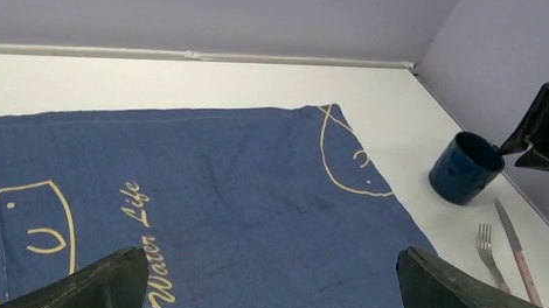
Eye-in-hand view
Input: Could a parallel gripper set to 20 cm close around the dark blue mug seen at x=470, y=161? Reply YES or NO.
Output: YES.
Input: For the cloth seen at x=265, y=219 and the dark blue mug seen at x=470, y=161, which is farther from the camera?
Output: The dark blue mug.
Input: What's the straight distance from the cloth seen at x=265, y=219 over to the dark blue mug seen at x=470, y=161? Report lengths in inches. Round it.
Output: 13 in.
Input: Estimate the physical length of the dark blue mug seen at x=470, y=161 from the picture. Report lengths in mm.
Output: 117 mm.
